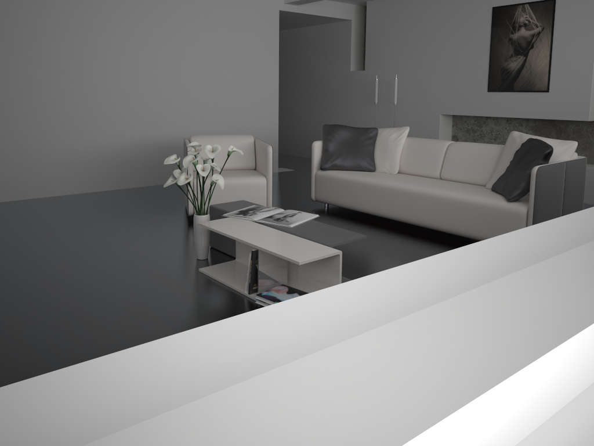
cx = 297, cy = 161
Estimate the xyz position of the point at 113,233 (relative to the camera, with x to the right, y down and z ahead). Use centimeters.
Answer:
(-147, 58, 409)

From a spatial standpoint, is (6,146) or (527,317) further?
(6,146)

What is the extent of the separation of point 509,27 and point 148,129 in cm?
440

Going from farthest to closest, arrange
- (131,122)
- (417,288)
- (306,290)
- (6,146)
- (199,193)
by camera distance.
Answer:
(131,122) > (6,146) > (199,193) > (306,290) > (417,288)

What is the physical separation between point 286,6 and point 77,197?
3755mm

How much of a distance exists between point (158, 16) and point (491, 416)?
621cm

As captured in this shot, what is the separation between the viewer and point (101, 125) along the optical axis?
5.73 m

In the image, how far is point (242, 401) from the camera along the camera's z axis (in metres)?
0.33

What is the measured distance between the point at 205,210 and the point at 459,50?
395 centimetres

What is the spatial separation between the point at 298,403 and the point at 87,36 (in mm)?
5881

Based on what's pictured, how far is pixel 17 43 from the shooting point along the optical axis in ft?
16.8

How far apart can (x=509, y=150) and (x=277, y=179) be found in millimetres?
3306

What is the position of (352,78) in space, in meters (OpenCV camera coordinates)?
(0.87, -1.30, 8.01)

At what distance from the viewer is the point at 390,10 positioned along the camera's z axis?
7311 millimetres

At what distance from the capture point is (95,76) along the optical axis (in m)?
5.63

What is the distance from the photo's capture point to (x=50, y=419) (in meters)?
0.40

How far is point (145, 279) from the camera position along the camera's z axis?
3095 millimetres

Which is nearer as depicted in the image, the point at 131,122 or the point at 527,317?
the point at 527,317

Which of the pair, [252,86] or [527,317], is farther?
[252,86]

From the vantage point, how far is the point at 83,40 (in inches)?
217

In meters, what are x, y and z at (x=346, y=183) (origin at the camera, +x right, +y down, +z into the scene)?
(0.46, 0.20, 4.74)

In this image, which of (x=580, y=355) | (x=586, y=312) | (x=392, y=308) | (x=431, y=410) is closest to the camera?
(x=431, y=410)

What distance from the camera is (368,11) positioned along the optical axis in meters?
7.65
